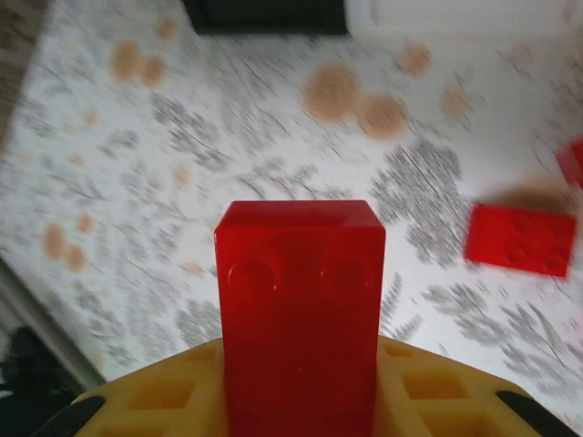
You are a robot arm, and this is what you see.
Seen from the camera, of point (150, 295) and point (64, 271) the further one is point (64, 271).
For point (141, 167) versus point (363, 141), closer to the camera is point (363, 141).
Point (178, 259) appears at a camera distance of three hundred millimetres.
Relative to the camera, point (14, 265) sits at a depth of four hundred eight millimetres.
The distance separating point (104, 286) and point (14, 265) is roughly one hundred fifty-eight millimetres.
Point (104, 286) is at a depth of three hundred forty millimetres.
